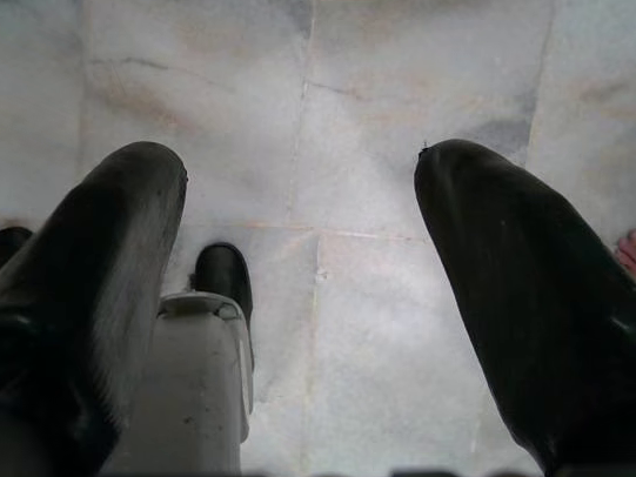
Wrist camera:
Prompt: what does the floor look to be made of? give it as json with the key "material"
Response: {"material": "marble or marble-look tile"}

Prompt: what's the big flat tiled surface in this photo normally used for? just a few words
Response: walking or standing on

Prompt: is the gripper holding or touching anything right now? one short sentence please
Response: no, there's nothing between its two dark fingers.

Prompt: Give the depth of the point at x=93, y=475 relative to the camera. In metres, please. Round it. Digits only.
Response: 0.07

